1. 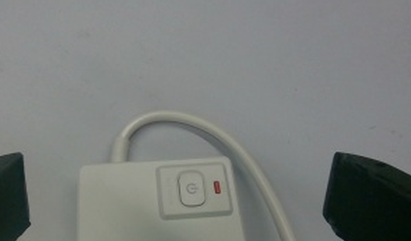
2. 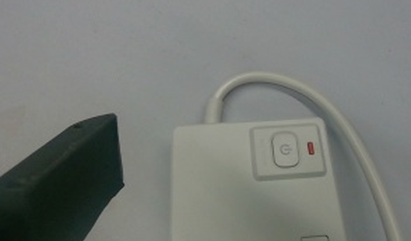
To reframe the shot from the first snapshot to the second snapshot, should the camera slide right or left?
left
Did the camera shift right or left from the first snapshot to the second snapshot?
left
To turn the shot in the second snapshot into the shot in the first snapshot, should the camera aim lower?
no
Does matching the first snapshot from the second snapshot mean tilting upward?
yes
